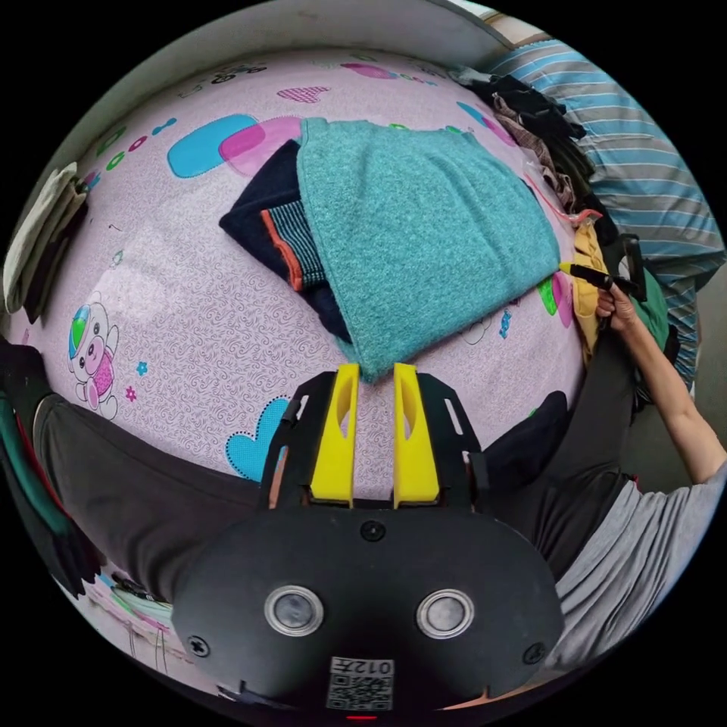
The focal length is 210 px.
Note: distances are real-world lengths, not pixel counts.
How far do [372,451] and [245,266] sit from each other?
24.7 centimetres

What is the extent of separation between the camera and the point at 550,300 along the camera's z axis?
13.78 inches

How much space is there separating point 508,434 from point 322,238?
37.6cm

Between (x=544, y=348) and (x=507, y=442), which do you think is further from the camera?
(x=544, y=348)

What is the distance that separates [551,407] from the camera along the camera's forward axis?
0.331m

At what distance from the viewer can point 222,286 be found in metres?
0.181

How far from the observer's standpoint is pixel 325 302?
0.607 ft

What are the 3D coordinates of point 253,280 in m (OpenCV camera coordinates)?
(-0.114, -0.090, 0.191)

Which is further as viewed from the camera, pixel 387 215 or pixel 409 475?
pixel 387 215

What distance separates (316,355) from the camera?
0.708 feet

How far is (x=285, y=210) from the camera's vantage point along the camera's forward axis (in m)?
0.169

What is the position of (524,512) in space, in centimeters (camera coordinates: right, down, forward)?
(26.6, 23.8, 24.2)

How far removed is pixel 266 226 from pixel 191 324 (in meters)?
0.124

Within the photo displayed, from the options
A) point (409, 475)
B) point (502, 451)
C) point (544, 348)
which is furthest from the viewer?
point (544, 348)

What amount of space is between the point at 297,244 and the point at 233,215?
0.082 m

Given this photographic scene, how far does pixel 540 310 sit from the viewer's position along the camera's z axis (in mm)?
333

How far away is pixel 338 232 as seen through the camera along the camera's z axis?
0.172 m

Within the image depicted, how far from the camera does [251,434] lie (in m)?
0.197

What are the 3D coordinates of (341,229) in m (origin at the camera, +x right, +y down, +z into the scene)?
(-0.021, -0.128, 0.172)

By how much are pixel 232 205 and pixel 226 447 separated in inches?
10.73

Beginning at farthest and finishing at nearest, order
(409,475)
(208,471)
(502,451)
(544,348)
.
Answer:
1. (544,348)
2. (502,451)
3. (208,471)
4. (409,475)

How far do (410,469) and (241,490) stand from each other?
19.6 cm

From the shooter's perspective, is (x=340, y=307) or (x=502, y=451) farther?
(x=502, y=451)
